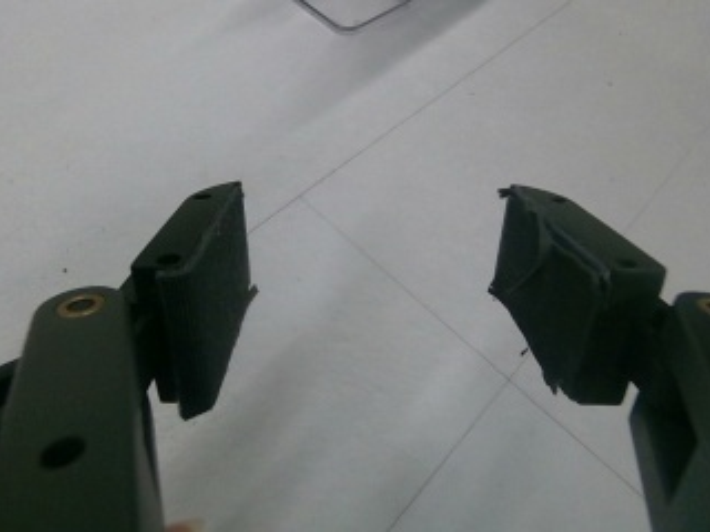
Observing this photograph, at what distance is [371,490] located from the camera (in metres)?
0.127

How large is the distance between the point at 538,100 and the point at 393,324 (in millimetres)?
128

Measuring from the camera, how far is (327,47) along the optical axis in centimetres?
21.4

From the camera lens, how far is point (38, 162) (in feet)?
0.543

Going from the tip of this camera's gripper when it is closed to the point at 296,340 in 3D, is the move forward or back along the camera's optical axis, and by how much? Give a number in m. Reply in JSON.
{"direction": "forward", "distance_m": 0.037}

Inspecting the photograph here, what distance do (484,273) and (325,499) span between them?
8.7 cm

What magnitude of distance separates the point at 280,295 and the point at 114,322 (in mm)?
81

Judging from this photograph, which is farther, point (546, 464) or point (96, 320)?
point (546, 464)

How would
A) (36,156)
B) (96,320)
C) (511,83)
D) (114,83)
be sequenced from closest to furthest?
(96,320)
(36,156)
(114,83)
(511,83)

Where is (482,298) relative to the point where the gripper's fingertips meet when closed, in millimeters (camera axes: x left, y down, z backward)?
(-40, 15, -50)

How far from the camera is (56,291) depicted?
0.143 metres

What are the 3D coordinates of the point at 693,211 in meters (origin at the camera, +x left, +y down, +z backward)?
(-0.131, -0.021, -0.188)

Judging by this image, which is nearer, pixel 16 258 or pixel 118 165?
pixel 16 258

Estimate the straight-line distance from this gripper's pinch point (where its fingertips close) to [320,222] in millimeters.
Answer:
61

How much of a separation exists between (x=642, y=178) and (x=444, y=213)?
0.283 feet

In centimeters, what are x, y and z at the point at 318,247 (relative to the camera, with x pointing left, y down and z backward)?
(1.2, -0.6, -16.2)

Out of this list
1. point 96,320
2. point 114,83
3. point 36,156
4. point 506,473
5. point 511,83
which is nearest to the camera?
point 96,320

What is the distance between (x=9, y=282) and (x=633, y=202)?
0.219 m

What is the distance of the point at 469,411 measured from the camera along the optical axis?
0.141 meters

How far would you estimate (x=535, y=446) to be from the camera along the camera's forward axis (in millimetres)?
138

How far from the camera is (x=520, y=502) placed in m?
0.130

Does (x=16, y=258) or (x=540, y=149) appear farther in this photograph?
(x=540, y=149)

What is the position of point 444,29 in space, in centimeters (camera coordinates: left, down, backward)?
(-4.3, -11.3, -23.0)

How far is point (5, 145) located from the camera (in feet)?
0.551

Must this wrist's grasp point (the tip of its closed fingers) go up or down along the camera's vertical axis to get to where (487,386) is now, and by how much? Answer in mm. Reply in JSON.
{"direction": "down", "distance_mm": 41}

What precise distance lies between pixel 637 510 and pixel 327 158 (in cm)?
14.7

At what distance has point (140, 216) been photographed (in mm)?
160
